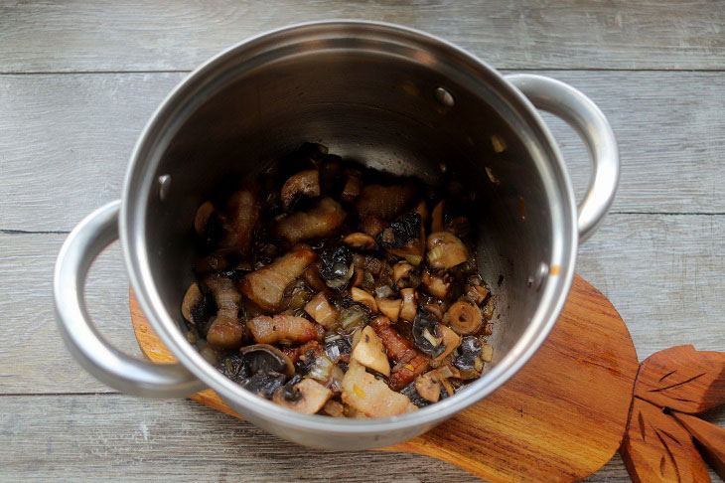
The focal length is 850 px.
Question: the depth at the surface at column 18, row 405 in cm?
Answer: 50.7

Question: Check whether the surface at column 251, row 233 lies at a greater depth than the pot handle near column 88, row 334. (yes/no)
Answer: Yes

Question: Looking at this photo, what's the depth of the pot rim in cm?
Answer: 35.2

Question: At what distance from the camera does the surface at column 397, row 138 appear in cm?
Answer: 50.2

Question: distance the pot handle near column 88, row 334 and the pot rim near column 318, row 421
I need it in cm.
Answer: 10.3

Question: How far from the camera would you say the surface at column 439, row 233 is in cm?
Answer: 48.8

Question: How much is the distance from the surface at column 18, row 405 to the surface at column 251, row 233 in cm?
Answer: 17.6

